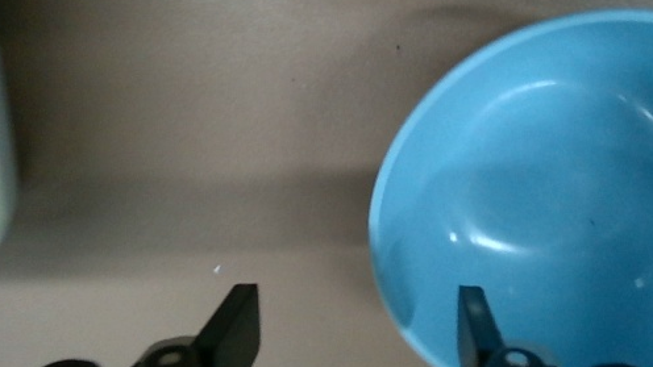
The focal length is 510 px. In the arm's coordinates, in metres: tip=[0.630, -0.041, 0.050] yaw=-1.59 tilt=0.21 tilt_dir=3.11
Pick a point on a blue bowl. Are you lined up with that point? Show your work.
Blue bowl: at (602, 170)
Where the gripper would land: (364, 247)
Gap right in the image: about 0.092 m
Gap up in the image: about 0.038 m
Image right, in the arm's axes = (cos(yaw), sin(yaw)) = (cos(-1.59), sin(-1.59)) = (-0.019, -1.000)
Image up, in the arm's axes = (-sin(yaw), cos(yaw)) = (1.000, -0.019)
Move = gap right * image right + gap up * image up = 0.092 * (-0.019, -1.000) + 0.038 * (1.000, -0.019) = (0.036, -0.093) m
Target = tip + move = (0.630, -0.041) + (0.036, -0.093) = (0.666, -0.134) m
Distance to move = sqrt(0.036^2 + (-0.093)^2) = 0.100 m
Lined up (within 0.02 m)? 0.100 >= 0.02, so no
